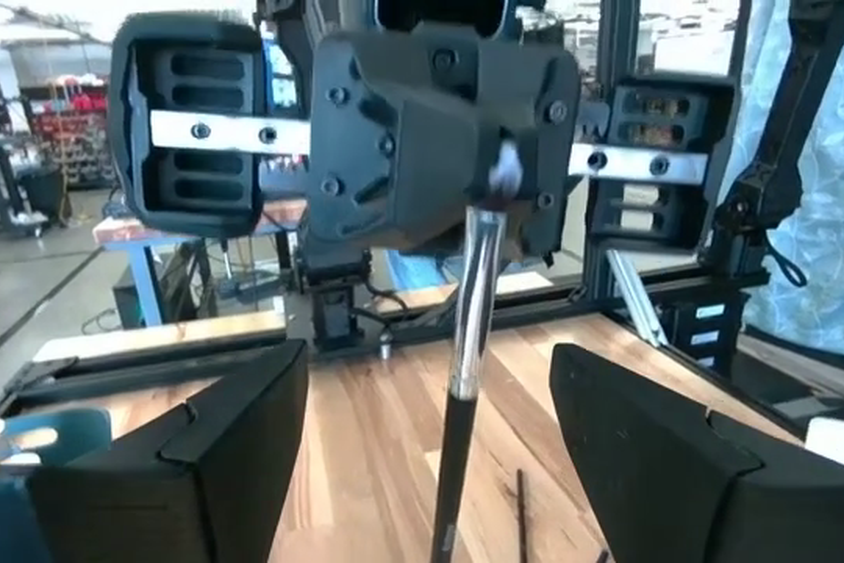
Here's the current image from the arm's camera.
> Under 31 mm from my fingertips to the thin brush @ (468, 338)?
yes
